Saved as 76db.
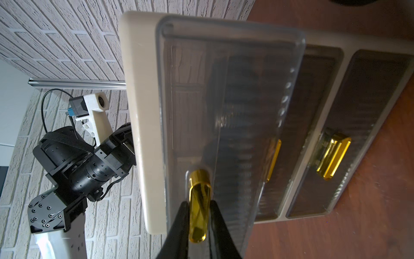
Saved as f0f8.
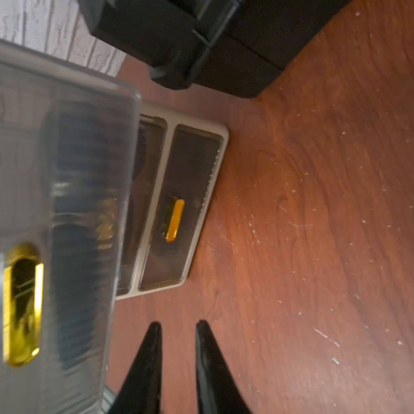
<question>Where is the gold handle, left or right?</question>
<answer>left</answer>
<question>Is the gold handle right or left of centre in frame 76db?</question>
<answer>right</answer>
